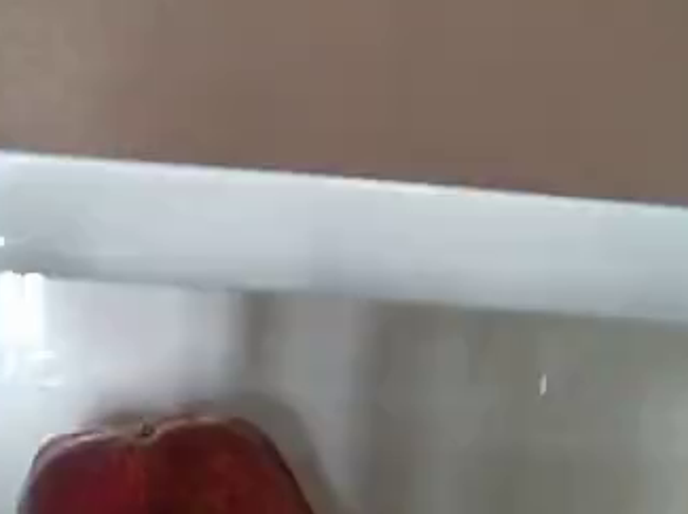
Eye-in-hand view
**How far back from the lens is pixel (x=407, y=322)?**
19.3 cm

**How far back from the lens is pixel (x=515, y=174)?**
19.5 cm

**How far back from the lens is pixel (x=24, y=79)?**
17.7 cm

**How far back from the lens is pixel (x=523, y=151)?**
19.5 cm

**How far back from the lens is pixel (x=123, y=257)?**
8.1 cm

